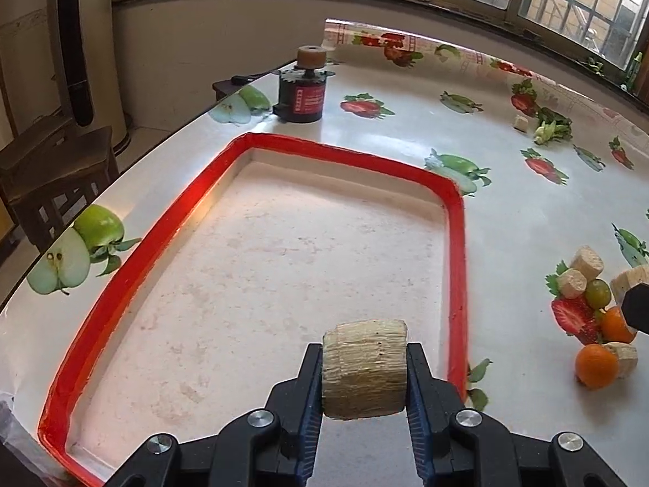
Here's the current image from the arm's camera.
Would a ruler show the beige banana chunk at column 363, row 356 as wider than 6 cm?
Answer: No
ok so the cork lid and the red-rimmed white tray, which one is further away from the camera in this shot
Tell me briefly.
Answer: My answer is the cork lid.
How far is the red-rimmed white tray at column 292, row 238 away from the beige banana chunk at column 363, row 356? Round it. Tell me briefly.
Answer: Roughly 16 cm.
